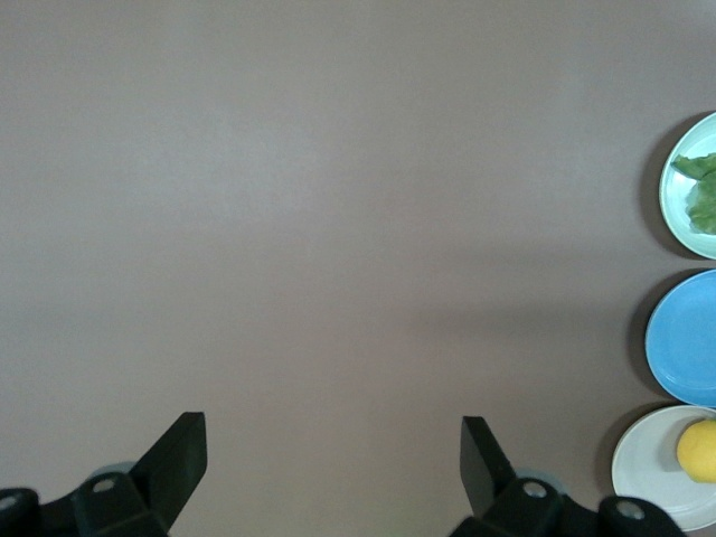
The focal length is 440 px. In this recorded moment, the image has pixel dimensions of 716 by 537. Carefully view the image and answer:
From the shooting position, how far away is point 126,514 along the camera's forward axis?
0.302ft

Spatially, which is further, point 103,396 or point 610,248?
point 103,396

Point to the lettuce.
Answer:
(704, 190)

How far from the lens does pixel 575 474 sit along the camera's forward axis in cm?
64.9

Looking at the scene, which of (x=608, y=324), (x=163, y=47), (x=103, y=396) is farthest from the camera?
(x=103, y=396)

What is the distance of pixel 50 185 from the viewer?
0.607 meters

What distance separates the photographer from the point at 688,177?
22.44 inches

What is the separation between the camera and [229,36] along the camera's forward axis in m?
0.571

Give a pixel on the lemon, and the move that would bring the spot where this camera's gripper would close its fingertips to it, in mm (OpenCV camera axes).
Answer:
(699, 451), offset (478, 184, 430)

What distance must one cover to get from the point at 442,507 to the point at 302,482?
219 millimetres

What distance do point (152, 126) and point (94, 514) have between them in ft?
1.978

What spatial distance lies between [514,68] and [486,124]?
0.259ft

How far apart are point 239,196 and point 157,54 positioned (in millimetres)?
216

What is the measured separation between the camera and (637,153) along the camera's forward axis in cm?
57.8

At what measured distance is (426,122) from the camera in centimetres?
58.0

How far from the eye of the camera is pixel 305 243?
60.9cm

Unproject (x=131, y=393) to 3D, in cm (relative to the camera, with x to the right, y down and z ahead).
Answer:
(-34.8, 18.2, 65.2)

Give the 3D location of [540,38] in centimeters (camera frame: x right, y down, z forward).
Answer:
(23.4, -30.6, 56.0)
